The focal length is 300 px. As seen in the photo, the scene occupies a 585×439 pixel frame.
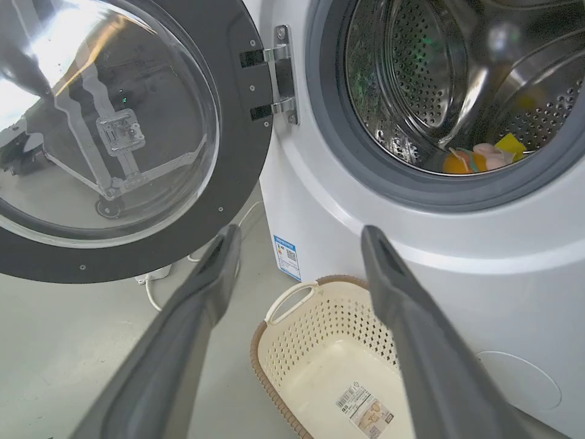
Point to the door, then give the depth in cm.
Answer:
(88,134), 32.9 cm

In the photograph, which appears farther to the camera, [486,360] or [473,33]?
[473,33]

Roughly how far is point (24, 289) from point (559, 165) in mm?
1240

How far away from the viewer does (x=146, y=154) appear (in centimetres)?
37.1

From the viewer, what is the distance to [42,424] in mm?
536

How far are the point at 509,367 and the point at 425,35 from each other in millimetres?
634

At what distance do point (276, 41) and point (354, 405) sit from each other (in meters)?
0.59

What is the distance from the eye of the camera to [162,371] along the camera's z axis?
6.1cm

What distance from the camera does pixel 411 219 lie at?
1.399 feet

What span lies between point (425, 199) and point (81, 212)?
0.44 metres

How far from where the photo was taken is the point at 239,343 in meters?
0.63

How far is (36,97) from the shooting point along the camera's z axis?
29.4cm

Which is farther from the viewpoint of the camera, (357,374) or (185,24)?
(357,374)

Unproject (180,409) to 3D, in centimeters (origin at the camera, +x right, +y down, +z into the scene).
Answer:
(-2.4, 4.0, 6.2)

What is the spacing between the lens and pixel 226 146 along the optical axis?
17.11 inches

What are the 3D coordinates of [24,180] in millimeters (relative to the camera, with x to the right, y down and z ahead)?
(-298, -43, 322)

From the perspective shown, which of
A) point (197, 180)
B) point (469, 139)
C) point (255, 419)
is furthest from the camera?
point (469, 139)

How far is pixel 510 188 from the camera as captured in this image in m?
0.32
